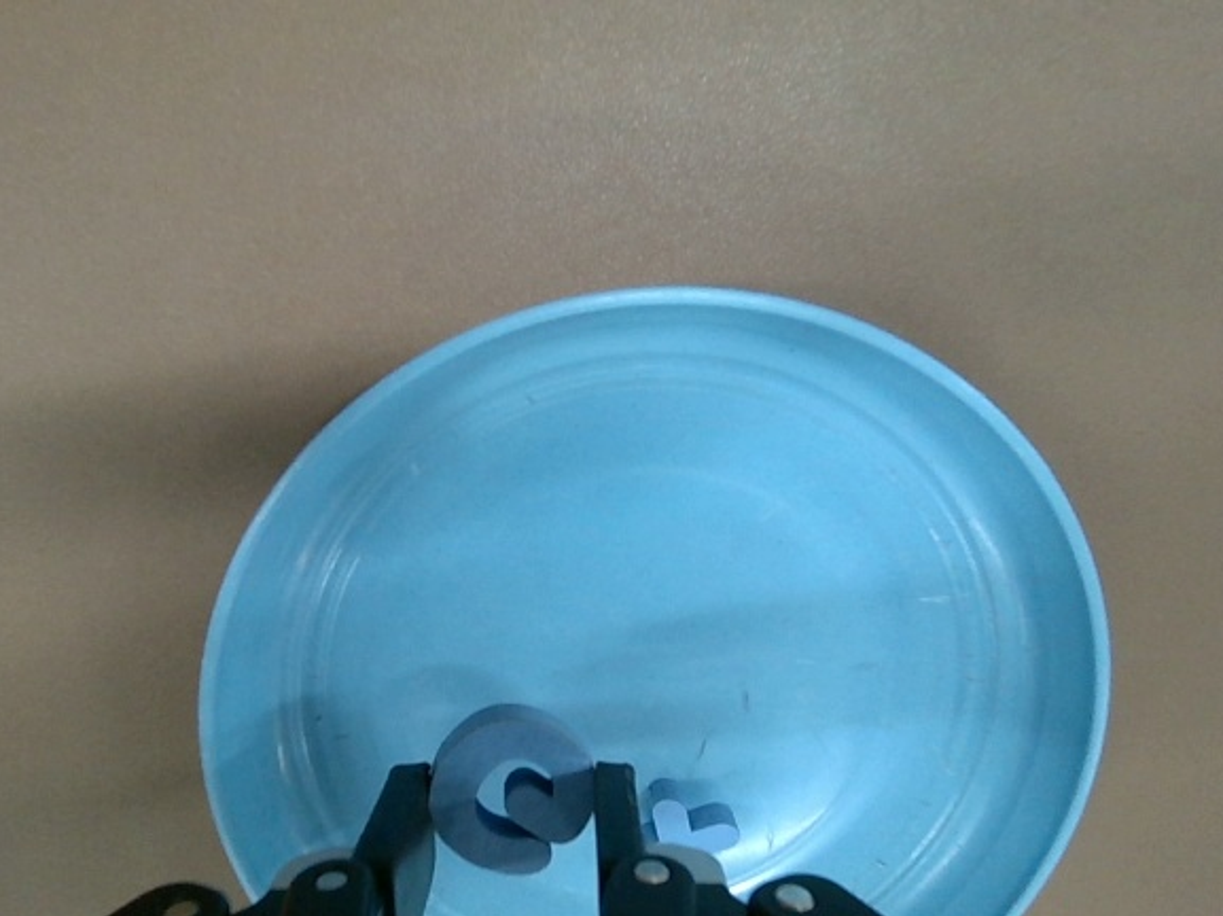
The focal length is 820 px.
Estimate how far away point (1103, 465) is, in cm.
19.0
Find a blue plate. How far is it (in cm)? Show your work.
Position in the image: (717, 529)
Opposite edges: (231, 566), (1108, 654)
Apparent span = √((1108 - 231)² + (654 - 566)²) = 881 px
True span ≈ 18.2 cm
Depth = focal length · true span / apparent span = 820 · 18.2 / 881 = 16.9 cm
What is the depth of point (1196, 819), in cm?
21.8
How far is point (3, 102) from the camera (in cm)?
16.1
